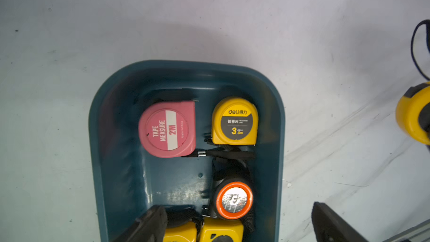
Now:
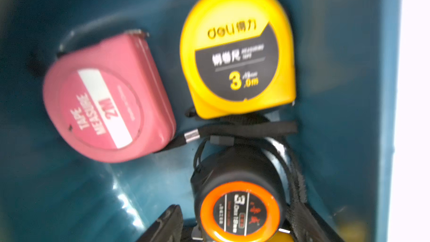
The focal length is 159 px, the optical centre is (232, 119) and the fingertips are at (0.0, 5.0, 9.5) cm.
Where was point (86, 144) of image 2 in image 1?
[151, 144]
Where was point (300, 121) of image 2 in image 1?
[255, 153]
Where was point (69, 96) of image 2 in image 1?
[155, 120]
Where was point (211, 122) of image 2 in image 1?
[215, 147]
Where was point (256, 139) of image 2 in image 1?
[234, 160]
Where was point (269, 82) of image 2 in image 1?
[246, 134]
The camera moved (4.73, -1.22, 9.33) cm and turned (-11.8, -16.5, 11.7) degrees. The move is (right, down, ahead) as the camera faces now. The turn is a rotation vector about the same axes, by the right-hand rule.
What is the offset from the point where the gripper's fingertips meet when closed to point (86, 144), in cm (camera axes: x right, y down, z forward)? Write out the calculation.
Match in image 1: (151, 144)
Lens distortion: small
Corrected for the turn = (151, 144) rotated by (11.8, 16.5, -11.7) degrees = (206, 120)
Disparity in x = 206 − 86 = 120 px
Pixels from centre = 206 − 232 = -26 px
Depth = (focal length × move right − pixels from centre × move ahead) ÷ disparity = (159 × 4.73 − (-26) × 9.33) ÷ 120 = (752.07 − (-242.58)) ÷ 120 = 994.65 ÷ 120 = 8.3 cm
Right of the camera = (x − centre x) × depth ÷ focal length = (86 − 232) × 8.3 ÷ 159 = -7.6 cm
Down from the camera = (y − centre y) × depth ÷ focal length = (144 − 119) × 8.3 ÷ 159 = 1.3 cm
Offset = (right, down, depth) − fingertips = (-7.6, 1.3, 8.3) − (0.0, 5.0, 9.5) = (-7.6, -3.7, -1.2) cm
Would closing now pinch that exact spot? no
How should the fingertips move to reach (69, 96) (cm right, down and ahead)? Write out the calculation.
Match in image 1: (155, 120)
Lens distortion: small
Corrected for the turn = (155, 120) rotated by (11.8, 16.5, -11.7) degrees = (204, 98)
Disparity in x = 204 − 69 = 135 px
Pixels from centre = 204 − 232 = -28 px
Depth = (focal length × move right − pixels from centre × move ahead) ÷ disparity = (159 × 4.73 − (-28) × 9.33) ÷ 135 = (752.07 − (-261.24)) ÷ 135 = 1013.31 ÷ 135 = 7.5 cm
Right of the camera = (x − centre x) × depth ÷ focal length = (69 − 232) × 7.5 ÷ 159 = -7.7 cm
Down from the camera = (y − centre y) × depth ÷ focal length = (96 − 119) × 7.5 ÷ 159 = -1.1 cm
Offset = (right, down, depth) − fingertips = (-7.7, -1.1, 7.5) − (0.0, 5.0, 9.5) = (-7.7, -6.1, -2.0) cm
Would closing now pinch that exact spot? no
